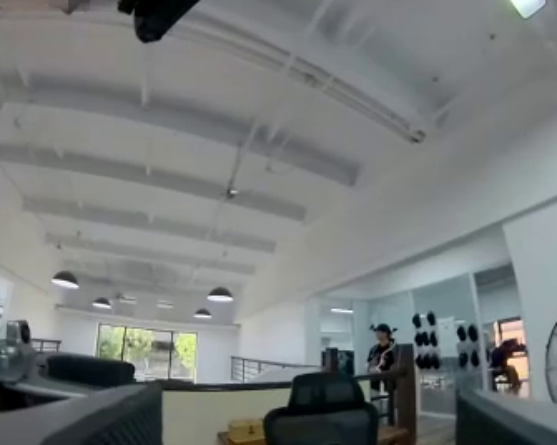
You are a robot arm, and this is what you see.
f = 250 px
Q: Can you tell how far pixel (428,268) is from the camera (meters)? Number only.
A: 3.38
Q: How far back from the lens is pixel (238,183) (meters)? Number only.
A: 3.98
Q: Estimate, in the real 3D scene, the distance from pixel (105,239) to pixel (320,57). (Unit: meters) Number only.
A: 5.90
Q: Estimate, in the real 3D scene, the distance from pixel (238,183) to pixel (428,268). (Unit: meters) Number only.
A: 3.21
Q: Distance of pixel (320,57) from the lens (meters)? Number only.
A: 1.90
